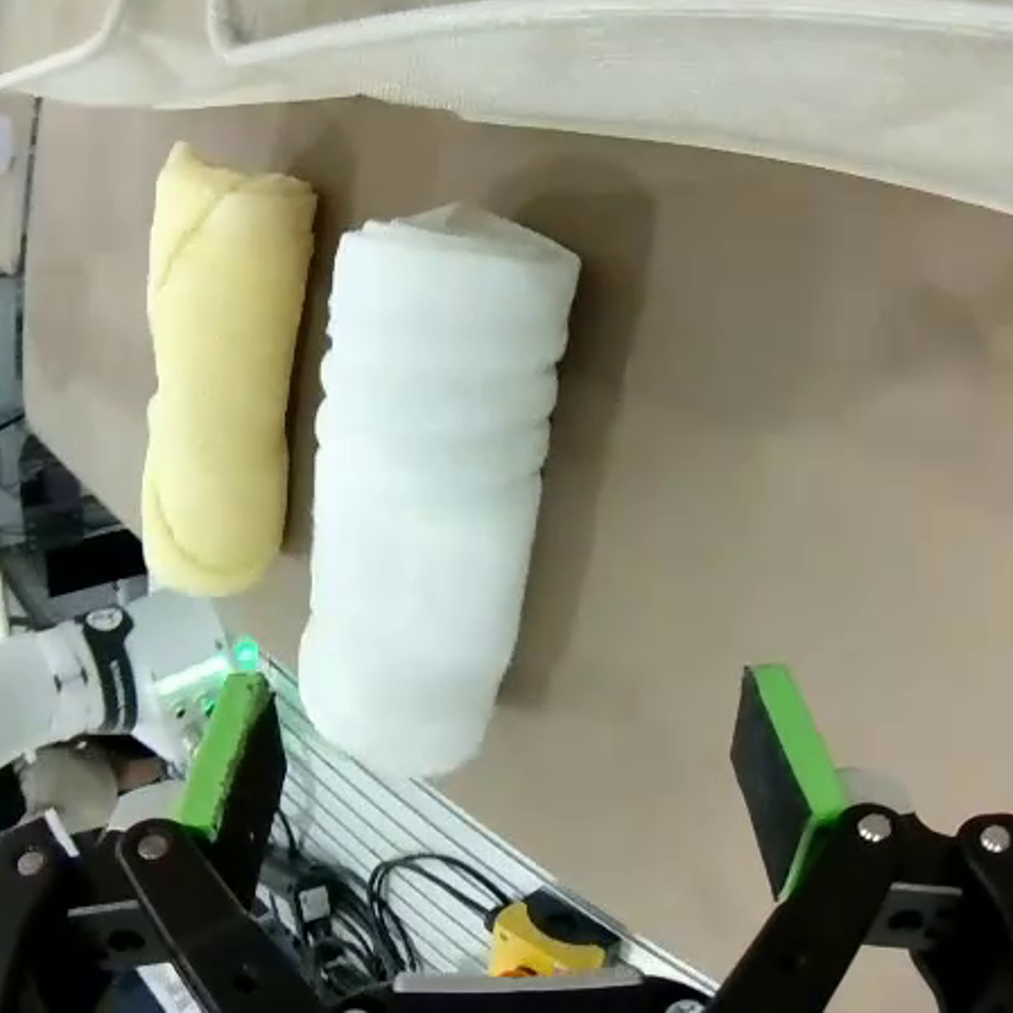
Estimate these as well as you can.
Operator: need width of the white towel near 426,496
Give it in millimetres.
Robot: 80 mm
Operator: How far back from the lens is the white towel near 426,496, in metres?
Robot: 0.269 m
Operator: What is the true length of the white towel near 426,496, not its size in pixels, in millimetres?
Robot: 221 mm
